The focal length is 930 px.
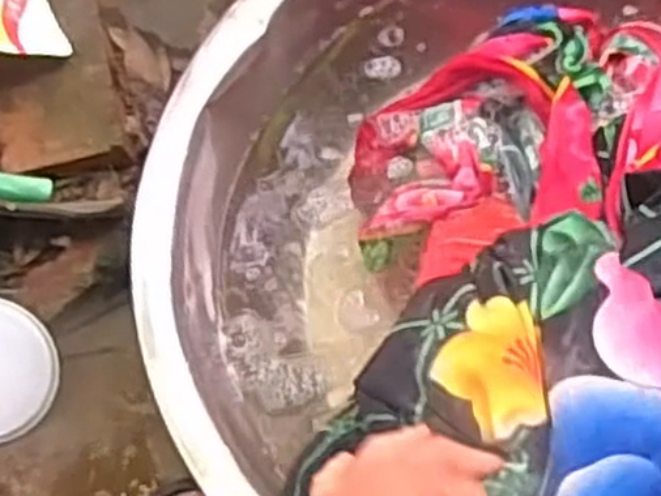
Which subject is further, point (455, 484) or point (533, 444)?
point (533, 444)

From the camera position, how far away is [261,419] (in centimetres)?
67.7

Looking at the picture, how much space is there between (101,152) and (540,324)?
19.46 inches

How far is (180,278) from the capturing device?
695 millimetres

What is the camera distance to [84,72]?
0.89 metres

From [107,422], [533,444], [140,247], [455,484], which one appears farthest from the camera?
[107,422]

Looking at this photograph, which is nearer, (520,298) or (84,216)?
(520,298)

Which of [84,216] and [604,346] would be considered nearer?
[604,346]

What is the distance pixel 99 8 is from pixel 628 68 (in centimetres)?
49.9

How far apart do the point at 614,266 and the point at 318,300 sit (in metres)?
0.26

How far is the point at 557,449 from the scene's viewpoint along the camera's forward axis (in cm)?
48.6

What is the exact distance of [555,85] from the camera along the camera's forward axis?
745 mm

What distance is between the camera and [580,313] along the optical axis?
52.1cm

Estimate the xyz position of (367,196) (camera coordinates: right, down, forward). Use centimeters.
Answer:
(3.1, -4.1, 75.5)

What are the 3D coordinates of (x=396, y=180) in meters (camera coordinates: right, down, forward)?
(0.054, -0.054, 0.753)

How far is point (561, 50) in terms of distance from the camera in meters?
0.77

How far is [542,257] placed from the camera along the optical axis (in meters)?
0.57

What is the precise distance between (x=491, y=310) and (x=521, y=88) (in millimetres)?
280

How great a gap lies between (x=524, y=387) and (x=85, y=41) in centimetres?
58.6

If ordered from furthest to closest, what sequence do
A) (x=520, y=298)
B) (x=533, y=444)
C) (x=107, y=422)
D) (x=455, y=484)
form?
(x=107, y=422), (x=520, y=298), (x=533, y=444), (x=455, y=484)

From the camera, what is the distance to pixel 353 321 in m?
0.72

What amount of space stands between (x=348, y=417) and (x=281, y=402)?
0.13 meters

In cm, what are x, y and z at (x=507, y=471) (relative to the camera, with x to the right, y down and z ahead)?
(9.3, 11.8, 47.7)
